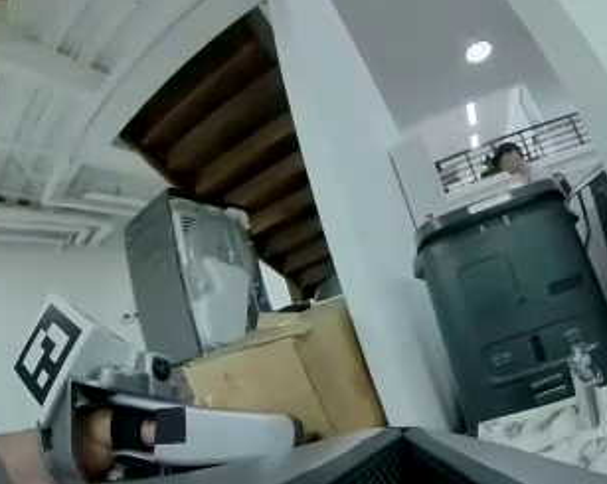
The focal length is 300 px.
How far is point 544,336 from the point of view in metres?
0.639

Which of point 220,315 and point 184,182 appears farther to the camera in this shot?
point 184,182

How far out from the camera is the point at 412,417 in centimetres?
76.9

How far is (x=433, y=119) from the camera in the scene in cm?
443.0

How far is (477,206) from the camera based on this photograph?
0.748 meters

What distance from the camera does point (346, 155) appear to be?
1.177 m

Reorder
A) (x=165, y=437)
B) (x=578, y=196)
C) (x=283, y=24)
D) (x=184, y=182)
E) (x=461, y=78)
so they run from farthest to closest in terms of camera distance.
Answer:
(x=461, y=78), (x=184, y=182), (x=283, y=24), (x=578, y=196), (x=165, y=437)

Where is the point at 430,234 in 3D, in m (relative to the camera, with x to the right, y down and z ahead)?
(0.374, -0.030, 0.853)

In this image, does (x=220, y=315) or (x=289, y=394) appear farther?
(x=220, y=315)

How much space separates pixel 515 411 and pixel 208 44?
2239 millimetres

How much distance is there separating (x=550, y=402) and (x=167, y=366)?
37.60 inches

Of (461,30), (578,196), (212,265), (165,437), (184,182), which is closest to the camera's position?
(165,437)

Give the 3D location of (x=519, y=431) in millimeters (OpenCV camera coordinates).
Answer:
(396, 373, 408)

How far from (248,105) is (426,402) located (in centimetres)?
195.0

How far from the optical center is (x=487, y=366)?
0.721 metres

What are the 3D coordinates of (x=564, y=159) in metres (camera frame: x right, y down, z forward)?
(4.025, -1.536, 3.600)

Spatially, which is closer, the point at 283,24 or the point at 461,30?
the point at 283,24

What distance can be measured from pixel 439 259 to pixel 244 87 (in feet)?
5.679

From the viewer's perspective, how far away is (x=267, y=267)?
3040mm

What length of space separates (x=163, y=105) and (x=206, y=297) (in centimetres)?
131.7

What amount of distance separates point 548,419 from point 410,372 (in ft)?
1.678

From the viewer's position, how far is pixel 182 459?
0.432 feet

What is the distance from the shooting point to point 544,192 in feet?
2.338
